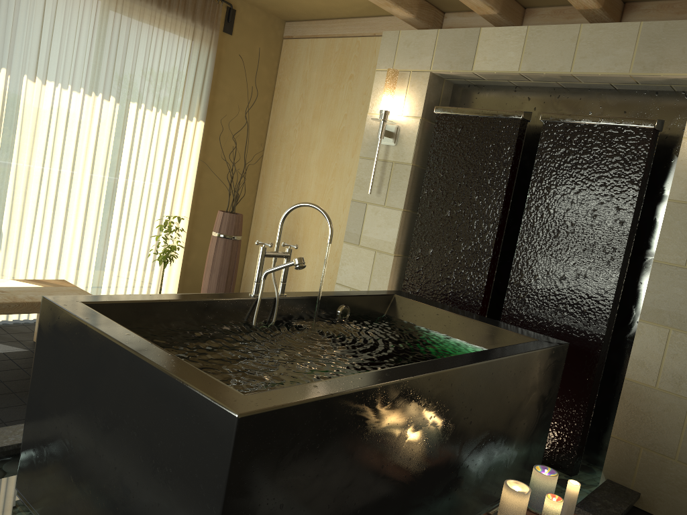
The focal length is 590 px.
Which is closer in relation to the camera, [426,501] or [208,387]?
[208,387]

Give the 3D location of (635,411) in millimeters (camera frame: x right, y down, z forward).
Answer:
(1476, 826, 3013)

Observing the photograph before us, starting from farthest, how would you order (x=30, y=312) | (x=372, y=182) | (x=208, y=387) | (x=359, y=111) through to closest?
(x=359, y=111) > (x=372, y=182) > (x=30, y=312) > (x=208, y=387)

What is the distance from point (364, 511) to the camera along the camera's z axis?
6.06 ft

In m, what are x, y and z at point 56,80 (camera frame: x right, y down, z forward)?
(-1.88, -1.10, 3.90)

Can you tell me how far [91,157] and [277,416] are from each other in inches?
132

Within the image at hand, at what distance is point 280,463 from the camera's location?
150cm

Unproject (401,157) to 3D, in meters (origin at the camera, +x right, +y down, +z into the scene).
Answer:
(0.39, -0.61, 4.01)

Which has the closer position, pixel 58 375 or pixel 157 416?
pixel 157 416

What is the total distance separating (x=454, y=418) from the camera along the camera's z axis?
2.19 meters

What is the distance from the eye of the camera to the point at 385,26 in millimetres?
4553

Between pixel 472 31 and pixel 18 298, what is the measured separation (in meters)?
3.06

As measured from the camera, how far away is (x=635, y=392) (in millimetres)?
3015

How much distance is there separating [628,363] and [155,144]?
356 centimetres

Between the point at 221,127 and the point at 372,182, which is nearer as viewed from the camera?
the point at 372,182

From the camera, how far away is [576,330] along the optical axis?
3.23 m

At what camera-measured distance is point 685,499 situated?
2853 mm

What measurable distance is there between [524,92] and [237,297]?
92.2 inches

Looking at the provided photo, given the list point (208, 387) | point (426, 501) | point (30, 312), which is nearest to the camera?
point (208, 387)

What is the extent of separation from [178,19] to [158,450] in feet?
12.3

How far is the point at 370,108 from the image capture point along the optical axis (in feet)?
13.8

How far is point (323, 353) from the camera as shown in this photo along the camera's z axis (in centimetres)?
238

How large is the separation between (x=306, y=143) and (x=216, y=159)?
0.78 meters
